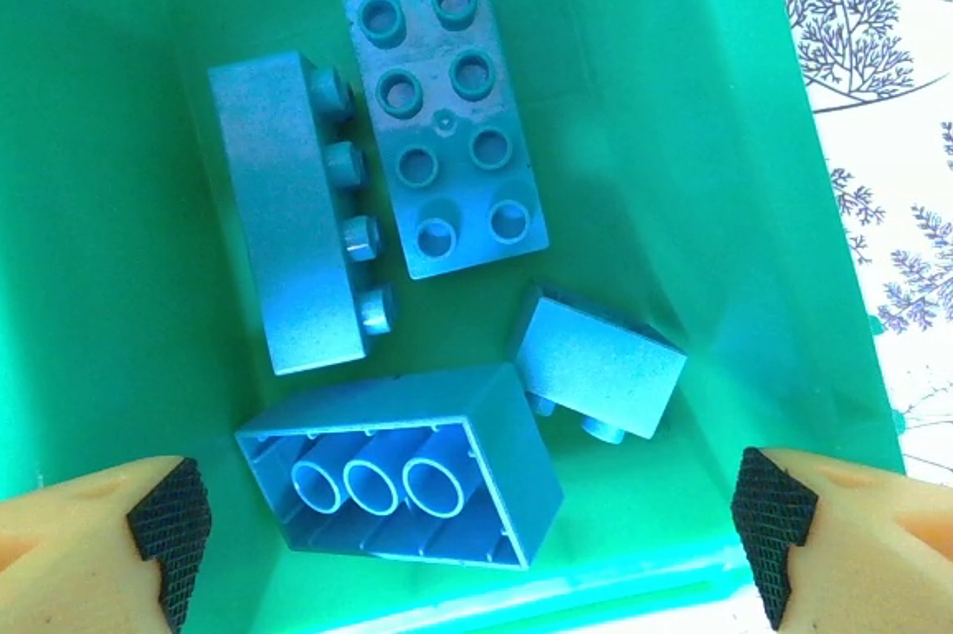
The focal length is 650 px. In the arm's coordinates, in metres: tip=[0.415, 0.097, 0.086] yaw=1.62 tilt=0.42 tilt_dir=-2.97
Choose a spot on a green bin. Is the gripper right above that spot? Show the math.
Green bin: pixel (63, 172)
Where the gripper would land: (476, 444)
Gap right in the image ~ -0.069 m
Gap up in the image ~ 0.047 m
Image right, in the arm's axes = (cos(yaw), sin(yaw)) = (cos(1.62), sin(1.62)) = (-0.049, 0.999)
Image up, in the arm's axes = (-sin(yaw), cos(yaw)) = (-0.999, -0.049)
Move = gap right * image right + gap up * image up = -0.069 * (-0.049, 0.999) + 0.047 * (-0.999, -0.049) = (-0.044, -0.071) m
Target = tip + move = (0.415, 0.097) + (-0.044, -0.071) = (0.371, 0.026) m
Length of the move = sqrt((-0.044)**2 + (-0.071)**2) = 0.084 m
Lined up (within 0.02 m)? 0.084 >= 0.02, so no
